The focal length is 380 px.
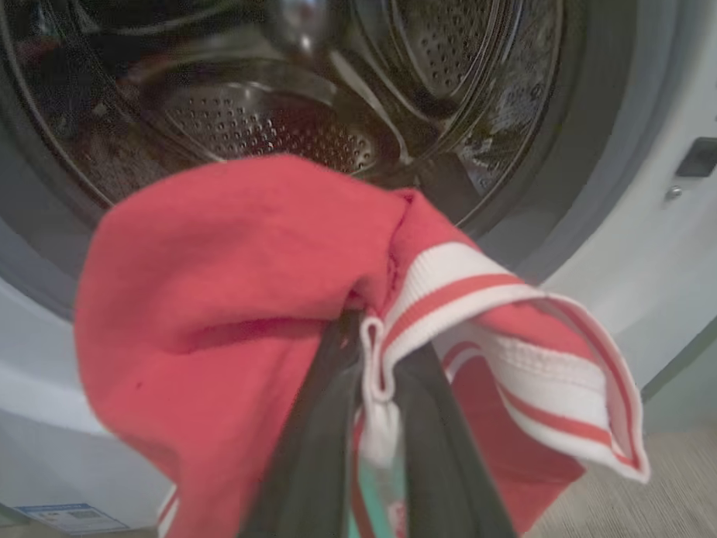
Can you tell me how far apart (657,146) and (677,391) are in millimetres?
349

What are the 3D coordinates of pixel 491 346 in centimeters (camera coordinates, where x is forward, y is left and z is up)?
(8.7, -3.1, -1.8)

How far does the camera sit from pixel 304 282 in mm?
82

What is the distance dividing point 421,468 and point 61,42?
445 mm

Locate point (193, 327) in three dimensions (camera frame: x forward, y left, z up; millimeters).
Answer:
(89, 37, -13)

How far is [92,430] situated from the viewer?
0.28 m

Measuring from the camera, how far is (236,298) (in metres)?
0.09

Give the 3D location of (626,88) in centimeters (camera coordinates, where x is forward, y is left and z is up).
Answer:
(15.0, -11.5, 7.7)

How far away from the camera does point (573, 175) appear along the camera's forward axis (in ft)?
0.64

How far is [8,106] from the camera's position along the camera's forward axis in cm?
18.1

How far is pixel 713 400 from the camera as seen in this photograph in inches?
17.24

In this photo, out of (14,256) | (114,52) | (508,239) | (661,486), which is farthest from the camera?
(661,486)

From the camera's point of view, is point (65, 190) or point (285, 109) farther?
point (285, 109)

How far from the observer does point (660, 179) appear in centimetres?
18.8

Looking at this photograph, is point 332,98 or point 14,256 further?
point 332,98

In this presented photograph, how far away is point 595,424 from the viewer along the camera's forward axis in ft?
0.28

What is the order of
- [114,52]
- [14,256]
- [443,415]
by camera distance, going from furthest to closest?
[114,52] > [14,256] > [443,415]

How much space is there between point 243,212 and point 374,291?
0.03m

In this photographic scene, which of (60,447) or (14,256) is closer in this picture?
(14,256)

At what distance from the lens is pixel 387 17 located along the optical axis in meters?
0.41

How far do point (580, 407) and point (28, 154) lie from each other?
0.26 metres

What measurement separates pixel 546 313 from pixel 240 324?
7.2cm

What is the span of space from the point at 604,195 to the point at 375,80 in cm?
35.1
